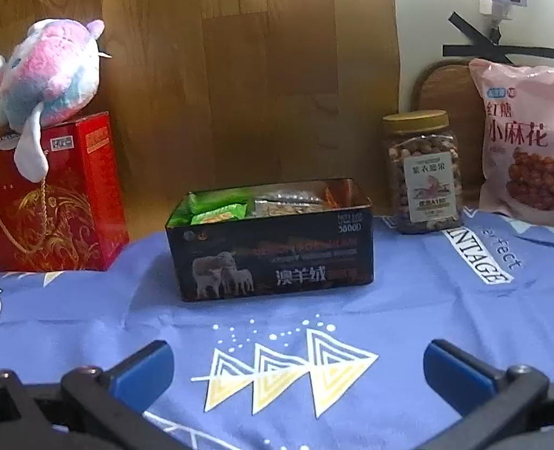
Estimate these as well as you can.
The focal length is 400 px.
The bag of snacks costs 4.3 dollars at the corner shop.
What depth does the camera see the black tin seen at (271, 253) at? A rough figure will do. The depth is 39 centimeters.
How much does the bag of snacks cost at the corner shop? 4.3 dollars
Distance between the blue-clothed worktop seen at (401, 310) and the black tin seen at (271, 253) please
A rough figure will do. 14 centimeters
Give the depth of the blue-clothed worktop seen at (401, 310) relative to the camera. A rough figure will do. Roughly 35 centimeters from the viewpoint.
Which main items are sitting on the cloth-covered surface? Red box with plush toy, dark open box, lidded jar, pink snack bag
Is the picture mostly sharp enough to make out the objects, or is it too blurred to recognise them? Sharp enough to make out
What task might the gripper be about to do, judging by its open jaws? Possibly picking up or reaching into the open box
